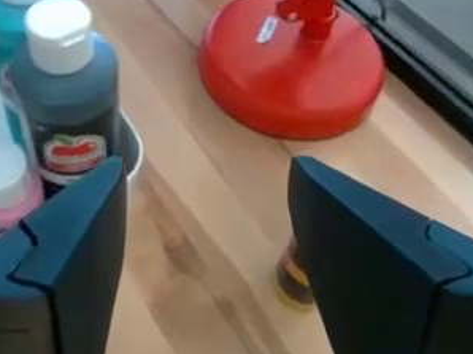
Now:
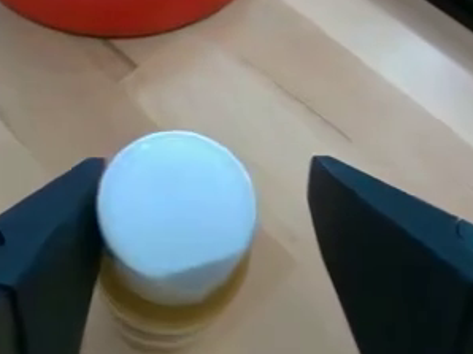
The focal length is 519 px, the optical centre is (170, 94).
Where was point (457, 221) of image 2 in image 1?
on the gripper
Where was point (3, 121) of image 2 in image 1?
[218, 172]
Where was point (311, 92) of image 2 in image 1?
[395, 189]
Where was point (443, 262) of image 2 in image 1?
on the gripper
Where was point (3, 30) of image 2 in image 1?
[219, 122]
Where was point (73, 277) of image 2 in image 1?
on the gripper
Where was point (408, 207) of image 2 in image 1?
on the gripper
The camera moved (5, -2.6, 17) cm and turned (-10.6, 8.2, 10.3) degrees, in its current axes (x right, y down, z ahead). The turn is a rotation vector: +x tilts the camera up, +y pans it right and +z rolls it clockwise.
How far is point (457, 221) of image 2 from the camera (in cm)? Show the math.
In image 1: it moves with the camera, so can't triangulate
Estimated depth ≈ 7.7 cm
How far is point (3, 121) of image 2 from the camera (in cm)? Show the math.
In image 1: (218, 172)
Lens distortion: small
Corrected for the turn = (218, 172) rotated by (10.6, -8.2, -10.3) degrees = (148, 73)
Parallax in x = 148 − 3 = 145 px
Pixels from centre = 148 − 170 = -22 px
Depth = (focal length × move right − pixels from centre × move ahead) ÷ parallax = (519 × 5 − (-22) × 17) ÷ 145 = (2595 − (-374)) ÷ 145 = 2969 ÷ 145 = 20.5 cm
